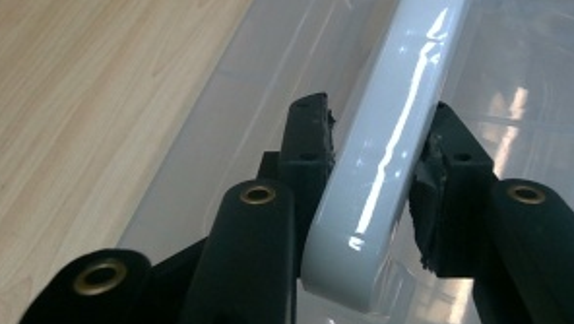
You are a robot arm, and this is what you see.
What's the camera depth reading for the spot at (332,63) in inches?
14 inches.

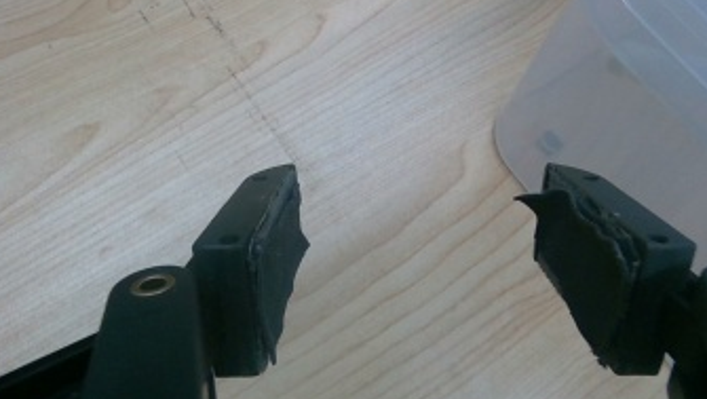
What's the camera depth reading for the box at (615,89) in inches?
5 inches.

